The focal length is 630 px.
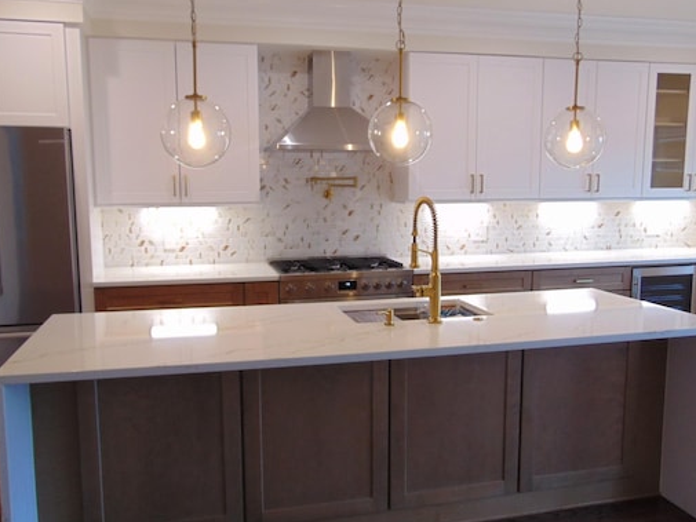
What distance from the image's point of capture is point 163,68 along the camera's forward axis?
4.09 m

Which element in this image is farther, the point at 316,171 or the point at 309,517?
the point at 316,171

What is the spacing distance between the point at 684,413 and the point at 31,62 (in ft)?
12.8

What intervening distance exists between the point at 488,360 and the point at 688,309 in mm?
3039

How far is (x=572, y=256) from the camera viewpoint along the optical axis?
4960 millimetres

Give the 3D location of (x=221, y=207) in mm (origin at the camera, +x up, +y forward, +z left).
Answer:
(390, 4588, 923)

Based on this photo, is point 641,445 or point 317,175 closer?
point 641,445

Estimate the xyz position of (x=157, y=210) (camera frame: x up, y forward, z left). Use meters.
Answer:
(0.36, 4.51, 1.36)

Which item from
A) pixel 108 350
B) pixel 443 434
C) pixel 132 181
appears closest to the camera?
pixel 108 350

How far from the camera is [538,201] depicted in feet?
16.0

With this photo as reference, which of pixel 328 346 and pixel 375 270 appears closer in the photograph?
pixel 328 346

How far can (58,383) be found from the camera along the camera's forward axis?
2.30m

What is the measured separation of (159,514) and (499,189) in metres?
3.37

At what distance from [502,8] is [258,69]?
1.76m

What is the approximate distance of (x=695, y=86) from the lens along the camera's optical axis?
5.03 m

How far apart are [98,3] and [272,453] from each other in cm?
308

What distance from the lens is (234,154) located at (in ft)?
14.0

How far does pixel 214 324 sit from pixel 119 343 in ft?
1.40

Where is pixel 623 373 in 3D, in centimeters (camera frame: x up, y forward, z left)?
(-51, 285, -125)

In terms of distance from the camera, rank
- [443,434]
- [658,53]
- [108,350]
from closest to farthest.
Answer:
[108,350] → [443,434] → [658,53]

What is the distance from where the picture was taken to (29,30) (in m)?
3.65

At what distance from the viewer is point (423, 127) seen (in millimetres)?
2672

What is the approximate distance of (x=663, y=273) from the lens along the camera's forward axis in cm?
478
